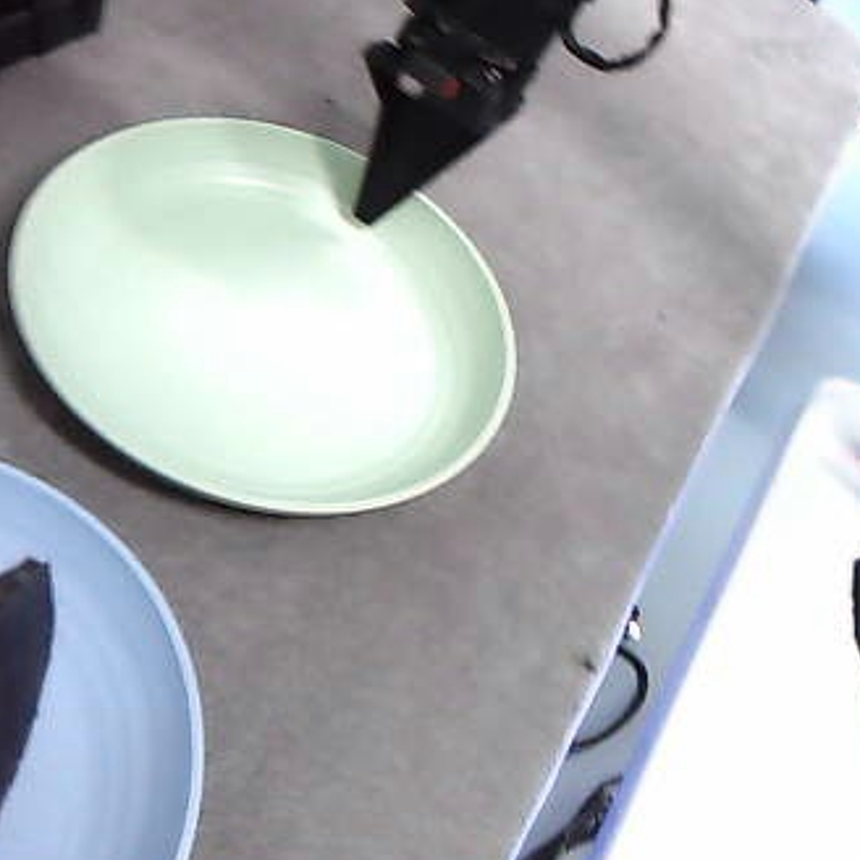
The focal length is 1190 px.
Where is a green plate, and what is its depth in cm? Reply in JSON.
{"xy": [292, 357], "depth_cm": 48.3}
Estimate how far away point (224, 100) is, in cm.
57.2
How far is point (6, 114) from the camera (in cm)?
51.3
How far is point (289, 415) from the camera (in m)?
0.465
